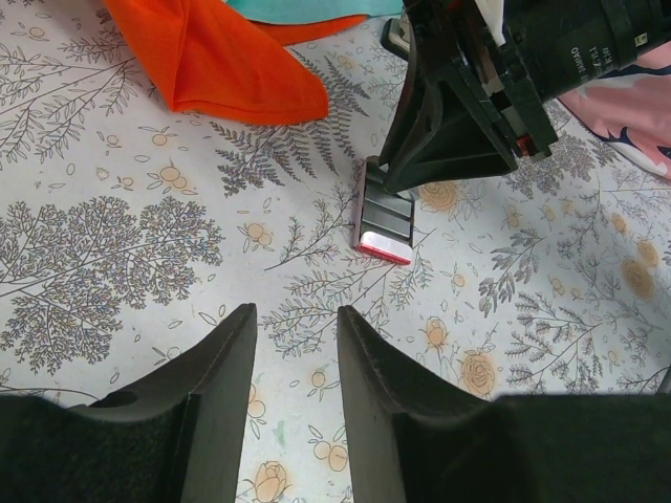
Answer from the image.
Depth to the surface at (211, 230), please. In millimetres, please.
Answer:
257 mm or so.
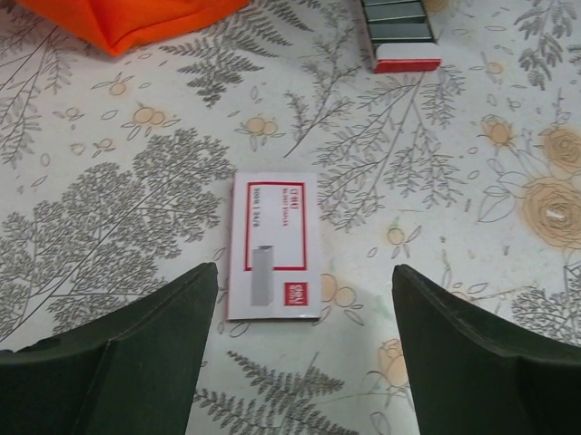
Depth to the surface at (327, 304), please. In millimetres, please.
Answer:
172 mm or so.
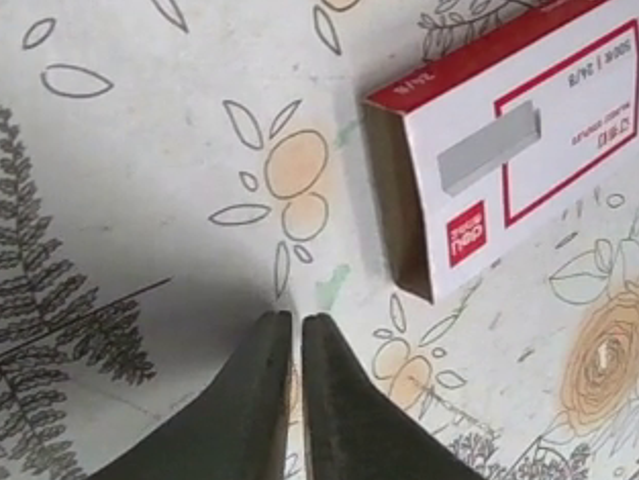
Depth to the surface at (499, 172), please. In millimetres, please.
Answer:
159 mm or so.
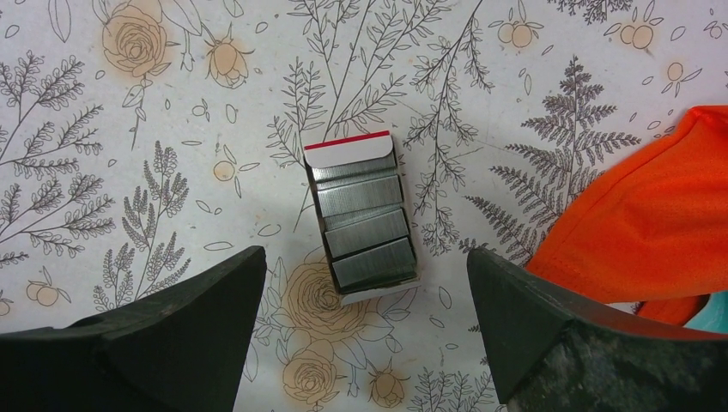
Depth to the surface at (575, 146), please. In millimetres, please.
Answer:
179 mm or so.
